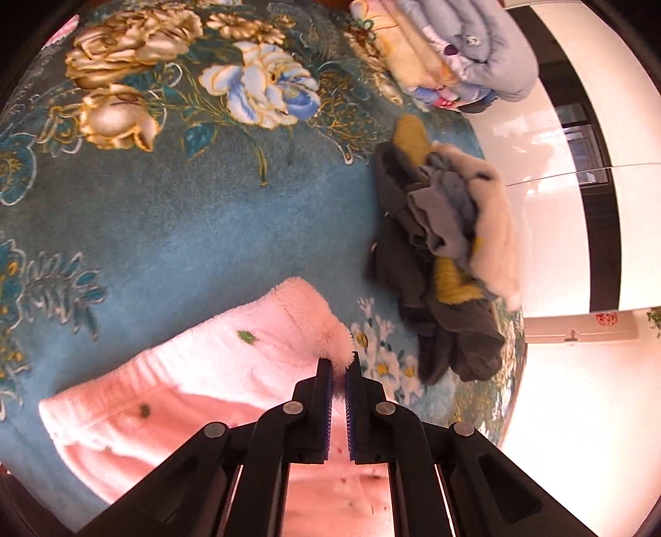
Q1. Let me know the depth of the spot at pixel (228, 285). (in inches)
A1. 9.1 in.

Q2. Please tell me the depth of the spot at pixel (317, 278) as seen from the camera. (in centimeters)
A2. 30.5 cm.

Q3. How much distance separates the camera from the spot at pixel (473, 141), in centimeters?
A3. 92.1 cm.

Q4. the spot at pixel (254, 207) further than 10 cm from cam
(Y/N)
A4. Y.

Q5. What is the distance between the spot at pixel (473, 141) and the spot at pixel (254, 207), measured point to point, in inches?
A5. 46.4 in.

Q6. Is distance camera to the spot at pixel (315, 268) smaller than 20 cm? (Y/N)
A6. N.

